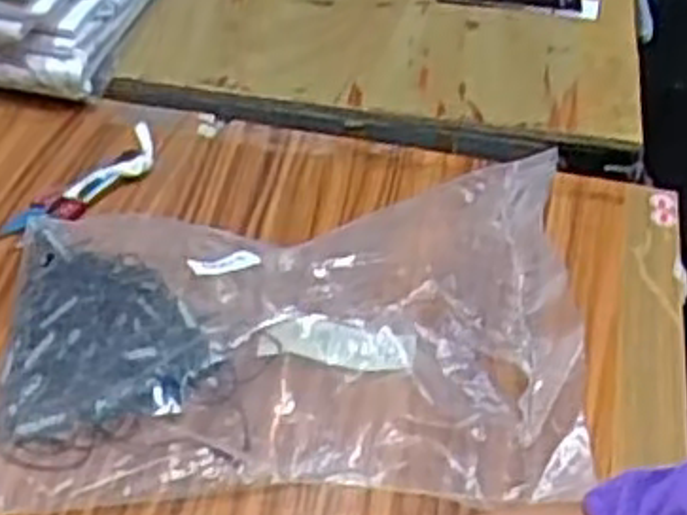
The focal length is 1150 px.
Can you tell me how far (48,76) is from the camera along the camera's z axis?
2.404ft

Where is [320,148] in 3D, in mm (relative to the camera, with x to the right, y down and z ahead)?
(-15, -69, 734)

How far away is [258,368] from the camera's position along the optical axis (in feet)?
1.84

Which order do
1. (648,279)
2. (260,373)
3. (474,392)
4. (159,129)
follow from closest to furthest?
(474,392), (260,373), (648,279), (159,129)

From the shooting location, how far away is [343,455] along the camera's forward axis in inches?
20.77

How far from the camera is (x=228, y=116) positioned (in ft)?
2.45

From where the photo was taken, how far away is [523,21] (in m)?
0.86

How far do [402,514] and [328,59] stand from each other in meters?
0.38

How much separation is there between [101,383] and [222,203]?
0.562 ft

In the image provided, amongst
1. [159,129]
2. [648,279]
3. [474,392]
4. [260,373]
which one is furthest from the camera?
[159,129]

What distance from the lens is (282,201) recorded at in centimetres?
68.8

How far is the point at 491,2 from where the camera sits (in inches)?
34.83

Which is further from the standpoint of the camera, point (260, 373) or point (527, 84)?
point (527, 84)

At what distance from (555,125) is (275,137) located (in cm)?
18.0

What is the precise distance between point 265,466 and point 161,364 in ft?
0.24

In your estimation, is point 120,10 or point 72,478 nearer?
point 72,478

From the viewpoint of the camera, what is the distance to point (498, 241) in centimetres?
57.0

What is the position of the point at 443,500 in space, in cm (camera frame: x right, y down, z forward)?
(4.4, 10.7, 50.3)

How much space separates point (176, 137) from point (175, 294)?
0.537 feet

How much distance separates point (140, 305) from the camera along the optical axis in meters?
0.57

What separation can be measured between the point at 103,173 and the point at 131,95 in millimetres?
101

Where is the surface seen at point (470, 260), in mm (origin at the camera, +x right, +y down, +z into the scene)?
(63, 1, 569)

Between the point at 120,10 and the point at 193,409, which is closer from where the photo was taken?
the point at 193,409
